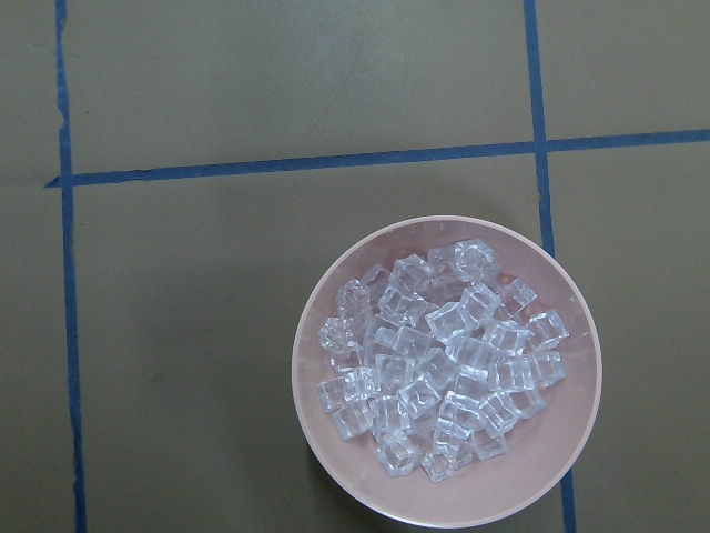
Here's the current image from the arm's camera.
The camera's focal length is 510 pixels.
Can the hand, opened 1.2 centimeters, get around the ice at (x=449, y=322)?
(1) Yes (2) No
2

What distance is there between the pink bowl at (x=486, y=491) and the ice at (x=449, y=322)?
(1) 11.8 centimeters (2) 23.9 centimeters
1

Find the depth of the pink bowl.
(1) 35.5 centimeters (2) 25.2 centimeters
1

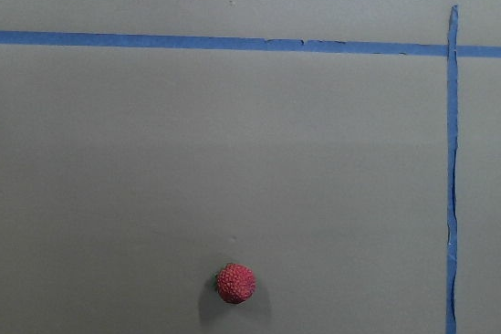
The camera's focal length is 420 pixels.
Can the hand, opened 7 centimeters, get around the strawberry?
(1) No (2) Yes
2

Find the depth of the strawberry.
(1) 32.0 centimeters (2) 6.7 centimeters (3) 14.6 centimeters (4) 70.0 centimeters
1

